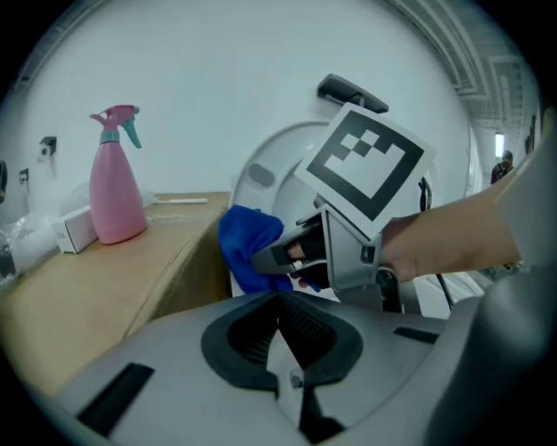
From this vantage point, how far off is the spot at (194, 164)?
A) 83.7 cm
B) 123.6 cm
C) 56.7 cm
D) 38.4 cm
D)
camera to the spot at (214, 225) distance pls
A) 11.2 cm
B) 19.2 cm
B)
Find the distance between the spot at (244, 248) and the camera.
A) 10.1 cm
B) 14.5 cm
B)
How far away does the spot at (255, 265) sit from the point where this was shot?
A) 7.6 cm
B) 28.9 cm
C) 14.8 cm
C)
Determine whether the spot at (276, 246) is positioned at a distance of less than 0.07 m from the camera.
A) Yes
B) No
B)
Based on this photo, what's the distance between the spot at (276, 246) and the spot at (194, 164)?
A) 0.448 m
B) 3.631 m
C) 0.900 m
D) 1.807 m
A)
